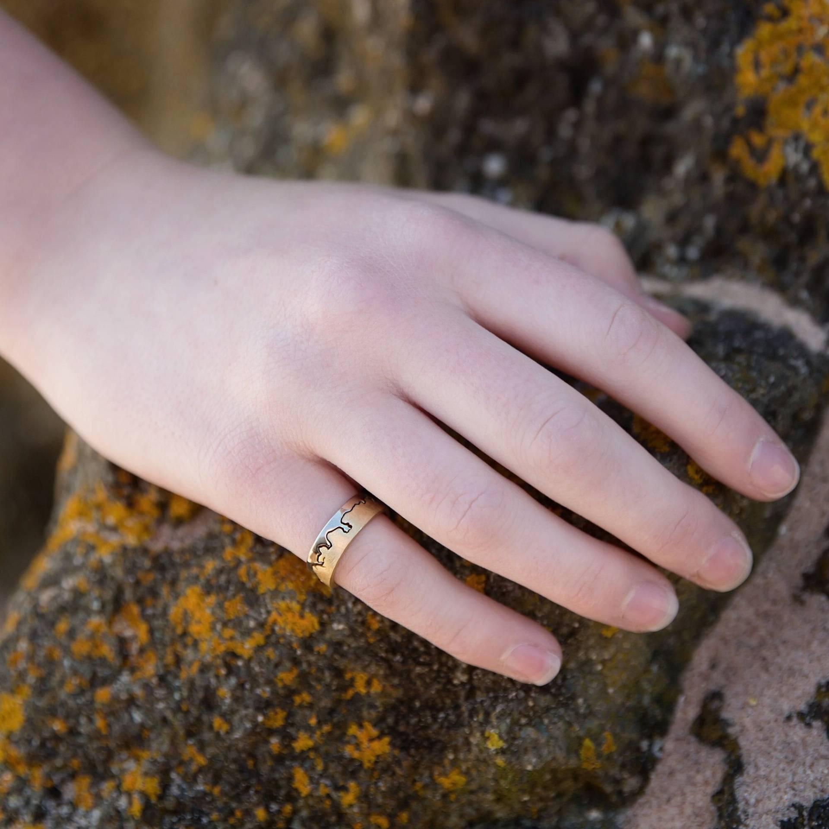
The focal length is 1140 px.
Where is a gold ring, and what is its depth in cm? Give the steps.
Location: (340, 536)
Endpoints: (314, 573), (369, 495)
Apparent size = √((369 − 314)² + (573 − 495)²) = 95 px
True size ≈ 1.7 cm
Depth = focal length × true size / apparent size = 1140 × 1.7 / 95 = 20.4 cm
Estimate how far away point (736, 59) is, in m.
0.24
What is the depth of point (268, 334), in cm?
21.5
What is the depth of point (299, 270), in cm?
21.9
